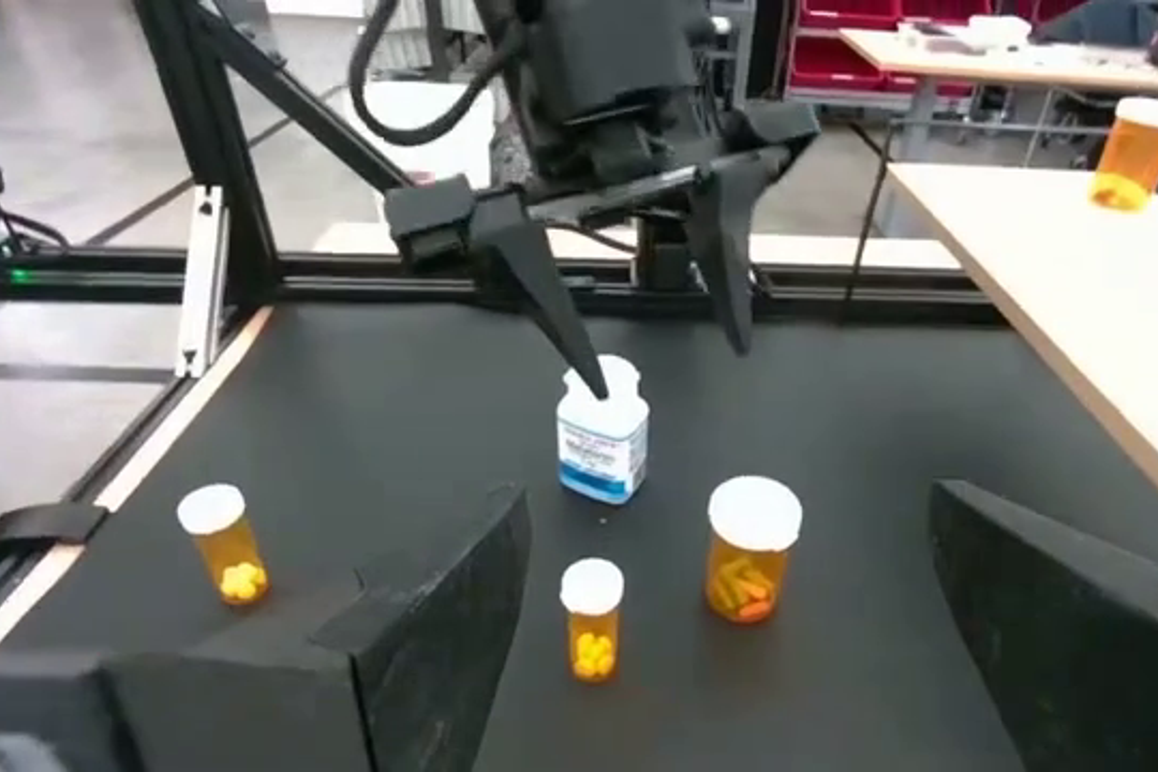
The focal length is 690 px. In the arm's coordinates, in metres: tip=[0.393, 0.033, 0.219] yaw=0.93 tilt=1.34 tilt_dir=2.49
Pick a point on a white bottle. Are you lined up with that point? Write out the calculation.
White bottle: at (603, 425)
Going straight down, the gripper lands: below the image
Error right in the image: about -0.040 m
Error up in the image: about 0.239 m
Image right, in the arm's axes = (cos(yaw), sin(yaw)) = (cos(0.93), sin(0.93)) = (0.598, 0.802)
Image up, in the arm's axes = (-sin(yaw), cos(yaw)) = (-0.802, 0.598)
Move = error right * image right + error up * image up = -0.040 * (0.598, 0.802) + 0.239 * (-0.802, 0.598) = (-0.216, 0.111) m
New position = tip + move = (0.393, 0.033) + (-0.216, 0.111) = (0.177, 0.144) m
Length of the move = sqrt((-0.216)^2 + 0.111^2) = 0.243 m
Lined up (within 0.02 m)? 0.243 >= 0.02, so no
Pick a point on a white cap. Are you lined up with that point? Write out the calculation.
White cap: at (755, 507)
Going straight down, the gripper lands: below the image
Error right in the image: about 0.041 m
Error up in the image: about 0.175 m
Image right, in the arm's axes = (cos(yaw), sin(yaw)) = (cos(0.93), sin(0.93)) = (0.598, 0.802)
Image up, in the arm's axes = (-sin(yaw), cos(yaw)) = (-0.802, 0.598)
Move = error right * image right + error up * image up = 0.041 * (0.598, 0.802) + 0.175 * (-0.802, 0.598) = (-0.116, 0.138) m
New position = tip + move = (0.393, 0.033) + (-0.116, 0.138) = (0.277, 0.171) m
Length of the move = sqrt((-0.116)^2 + 0.138^2) = 0.180 m
Lined up (within 0.02 m)? 0.180 >= 0.02, so no
